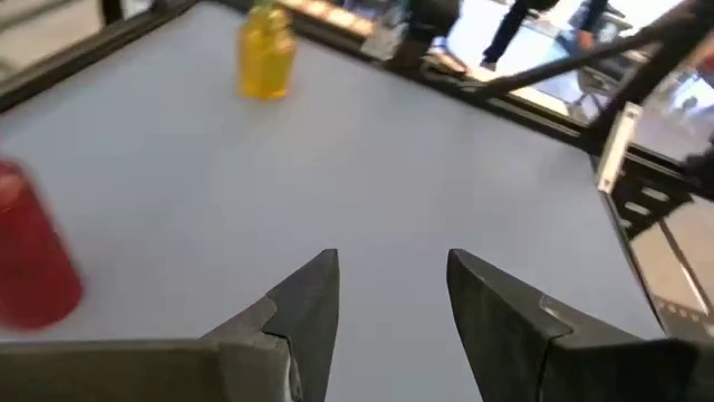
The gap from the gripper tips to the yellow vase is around 406 mm.
